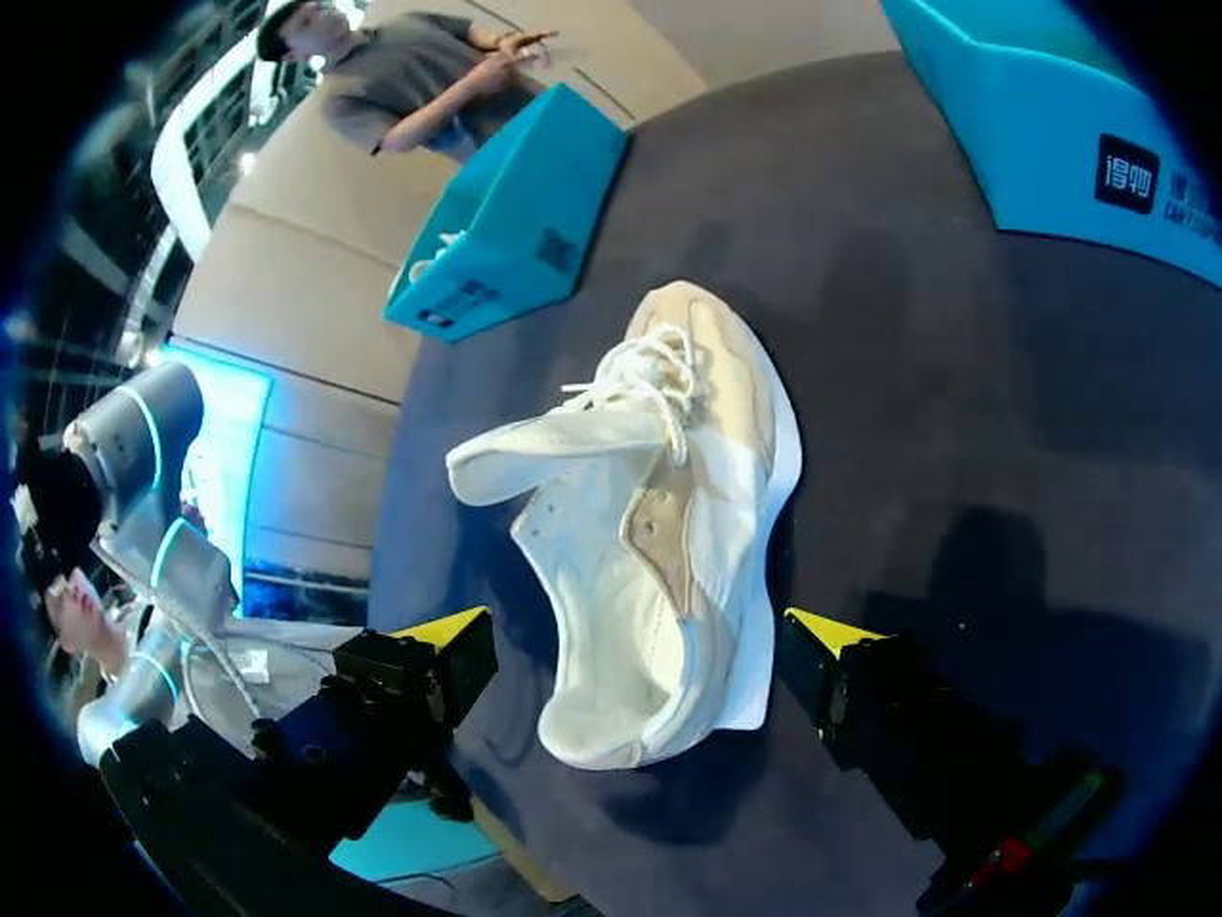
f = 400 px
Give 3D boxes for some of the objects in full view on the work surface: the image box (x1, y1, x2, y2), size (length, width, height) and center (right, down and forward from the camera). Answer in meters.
1. white beige sneaker: [447, 281, 802, 770]; [0.249, 0.095, 0.162]; [0.019, 0.015, 0.186] m

